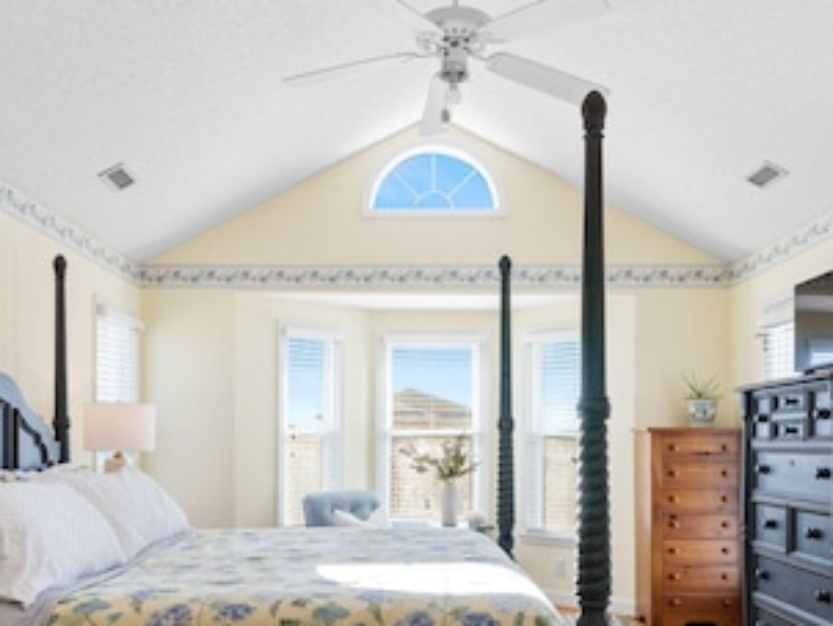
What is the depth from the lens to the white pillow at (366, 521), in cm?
564.5
